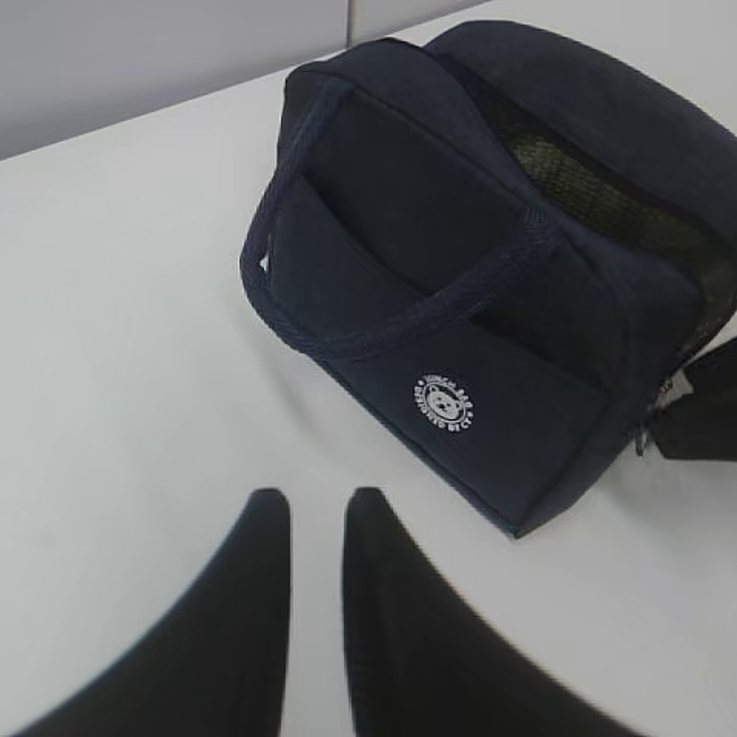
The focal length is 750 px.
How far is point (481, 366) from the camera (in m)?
0.348
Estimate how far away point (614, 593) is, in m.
0.389
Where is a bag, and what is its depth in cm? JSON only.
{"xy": [505, 231], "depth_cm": 29.4}
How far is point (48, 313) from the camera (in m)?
0.492
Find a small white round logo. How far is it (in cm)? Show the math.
Location: (444, 403)
Opposite edges: (420, 379), (468, 427)
Apparent size = sqrt((468 - 420)^2 + (427 - 379)^2) = 68 px
Physical size: about 3.4 cm
Depth = focal length * physical size / apparent size = 750 * 3.4 / 68 = 37.5 cm
